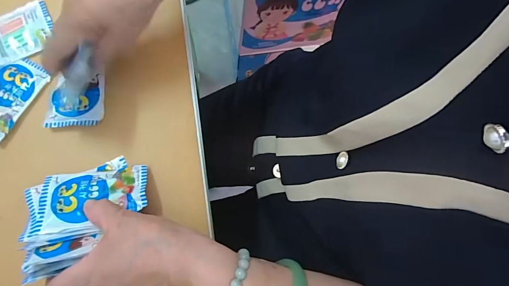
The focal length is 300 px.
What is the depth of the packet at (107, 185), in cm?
31.0
